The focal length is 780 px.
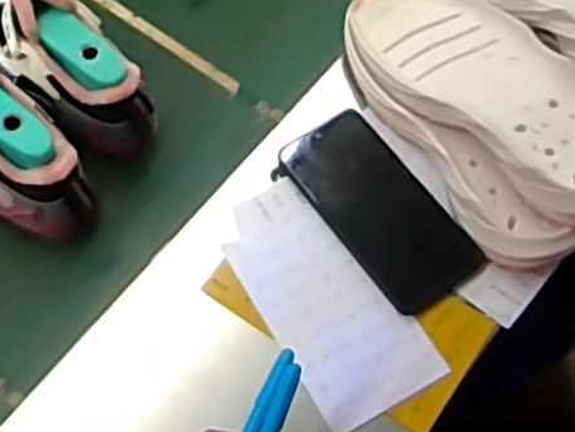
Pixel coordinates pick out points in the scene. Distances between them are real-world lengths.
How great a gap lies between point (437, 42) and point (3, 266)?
384 mm

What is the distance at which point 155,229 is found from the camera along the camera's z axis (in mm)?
612

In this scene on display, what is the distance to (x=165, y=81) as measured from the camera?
0.69m

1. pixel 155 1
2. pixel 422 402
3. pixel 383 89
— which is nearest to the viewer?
pixel 422 402

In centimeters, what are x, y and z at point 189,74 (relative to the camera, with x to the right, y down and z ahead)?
(-8.6, -12.3, 69.1)

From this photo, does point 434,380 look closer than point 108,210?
Yes

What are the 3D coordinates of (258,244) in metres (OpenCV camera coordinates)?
(-0.022, 0.022, 0.578)

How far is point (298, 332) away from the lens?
55.1 centimetres

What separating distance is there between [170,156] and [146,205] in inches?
1.85

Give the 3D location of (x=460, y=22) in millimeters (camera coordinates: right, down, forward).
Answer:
(134, -150, 625)

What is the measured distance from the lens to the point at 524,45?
59.8cm

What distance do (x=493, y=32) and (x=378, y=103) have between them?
3.94 inches

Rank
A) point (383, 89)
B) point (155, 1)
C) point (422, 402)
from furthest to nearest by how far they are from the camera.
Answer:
point (155, 1) → point (383, 89) → point (422, 402)

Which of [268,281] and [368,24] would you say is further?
[368,24]

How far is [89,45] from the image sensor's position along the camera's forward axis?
0.58 metres

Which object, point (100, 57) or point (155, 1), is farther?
point (155, 1)

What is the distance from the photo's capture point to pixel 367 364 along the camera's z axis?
1.797 ft

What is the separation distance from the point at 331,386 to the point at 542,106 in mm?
248

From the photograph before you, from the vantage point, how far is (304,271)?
1.885 ft

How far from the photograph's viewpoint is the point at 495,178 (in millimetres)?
583

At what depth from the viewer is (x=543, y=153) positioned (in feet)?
1.82

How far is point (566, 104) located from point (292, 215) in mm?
211

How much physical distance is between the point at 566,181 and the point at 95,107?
1.126 feet
